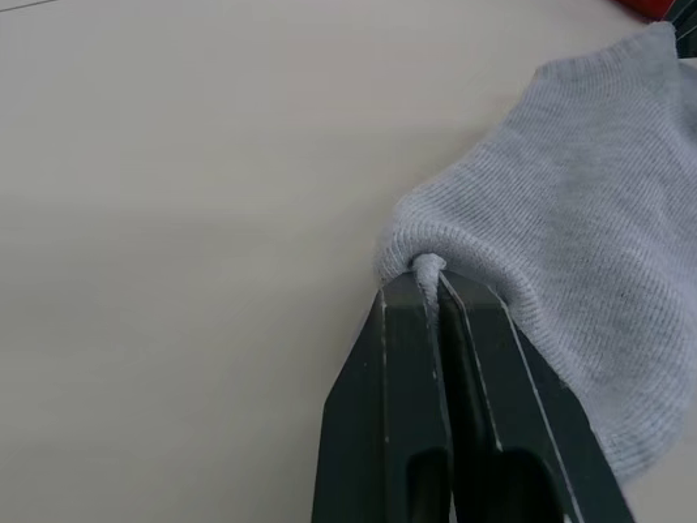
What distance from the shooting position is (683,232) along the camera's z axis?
0.125 meters

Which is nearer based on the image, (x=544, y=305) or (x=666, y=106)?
(x=544, y=305)

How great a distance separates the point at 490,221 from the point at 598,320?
31mm

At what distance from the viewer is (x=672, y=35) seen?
0.163 m

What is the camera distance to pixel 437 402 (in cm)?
6.0

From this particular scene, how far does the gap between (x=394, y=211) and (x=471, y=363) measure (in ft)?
0.168

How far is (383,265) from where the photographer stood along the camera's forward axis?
0.102m

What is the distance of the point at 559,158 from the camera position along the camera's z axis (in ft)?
0.452

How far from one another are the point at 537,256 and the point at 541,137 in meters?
0.048

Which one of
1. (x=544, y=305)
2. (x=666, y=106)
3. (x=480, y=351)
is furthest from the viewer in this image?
(x=666, y=106)

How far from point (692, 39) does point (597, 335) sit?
0.472ft

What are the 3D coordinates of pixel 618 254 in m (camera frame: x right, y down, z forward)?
(0.059, -0.001, 0.109)

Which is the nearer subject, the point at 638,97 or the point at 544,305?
the point at 544,305

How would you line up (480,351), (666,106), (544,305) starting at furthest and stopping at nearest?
(666,106) > (544,305) > (480,351)

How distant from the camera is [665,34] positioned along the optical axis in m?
0.163

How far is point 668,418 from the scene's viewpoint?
87 millimetres

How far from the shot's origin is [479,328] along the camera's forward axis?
0.069 metres

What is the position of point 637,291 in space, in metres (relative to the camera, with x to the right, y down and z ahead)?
(0.059, 0.006, 0.102)

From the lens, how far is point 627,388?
90mm

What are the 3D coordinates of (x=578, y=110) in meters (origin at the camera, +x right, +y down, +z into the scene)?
(0.070, -0.046, 0.151)

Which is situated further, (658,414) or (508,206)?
(508,206)
